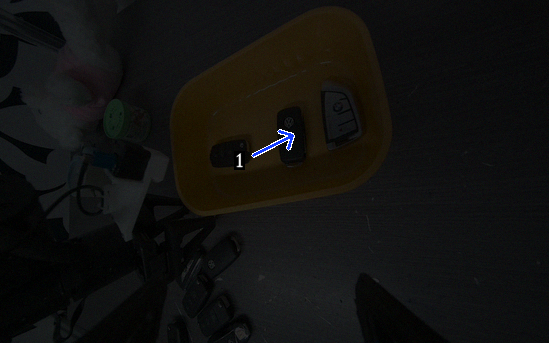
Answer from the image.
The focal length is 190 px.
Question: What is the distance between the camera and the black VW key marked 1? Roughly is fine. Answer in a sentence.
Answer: The scene depth at the black VW key marked 1 is 23 centimeters.

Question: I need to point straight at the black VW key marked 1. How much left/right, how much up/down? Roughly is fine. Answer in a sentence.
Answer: Lining up the fingers on the black VW key marked 1 means moving them 3 centimeters right and 2 centimeters up.

